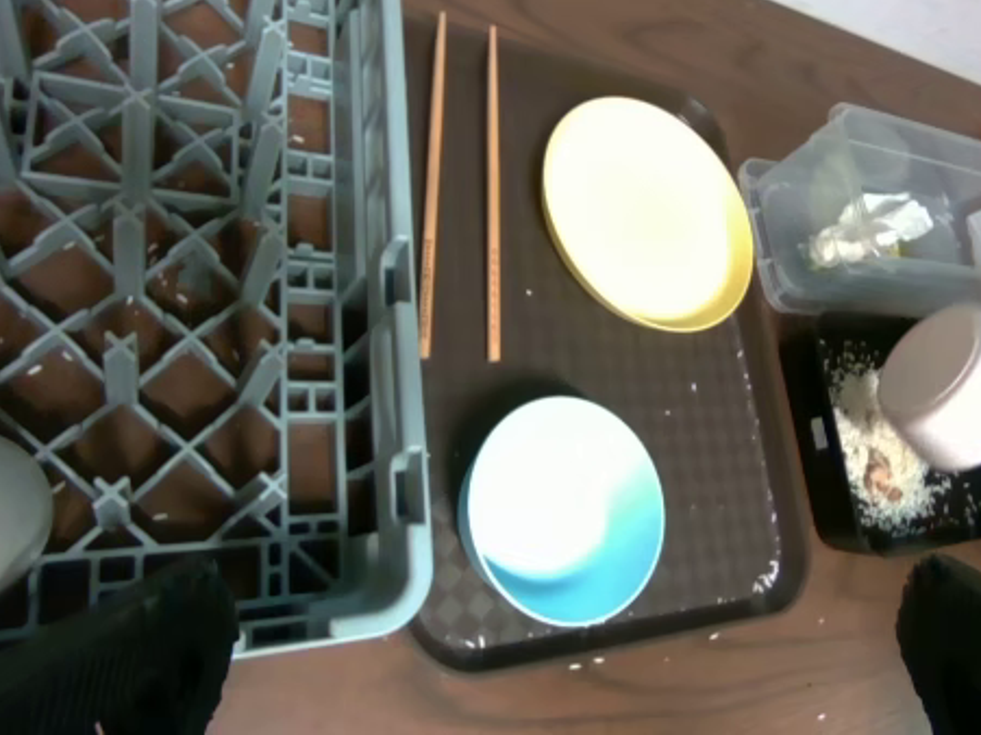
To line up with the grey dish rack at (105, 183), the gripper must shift left.
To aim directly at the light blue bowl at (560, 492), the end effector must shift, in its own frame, down.
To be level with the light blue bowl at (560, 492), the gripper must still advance 268 millimeters.
